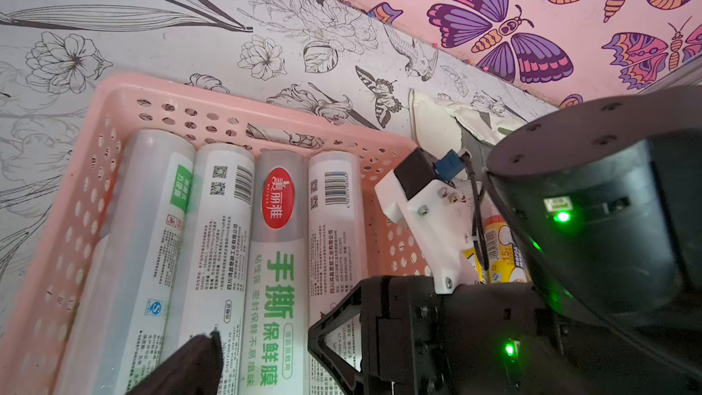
**How far off is the pink basket located at (94, 201) from whoever took this picture?**
Close to 19.9 cm.

**What lateral offset separates the pink basket located at (94, 201) from the gripper's fingertips?**
It's 17.3 cm left.

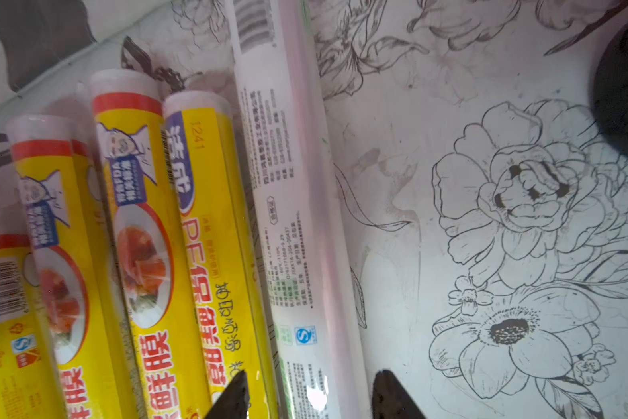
**How far off is the whitish-green roll located at (292, 208) from whoever took this picture?**
Close to 13.8 cm.

**What lateral offset separates the whitish-green roll located at (292, 208) from the gripper's fingertips?**
It's 1.2 cm left.

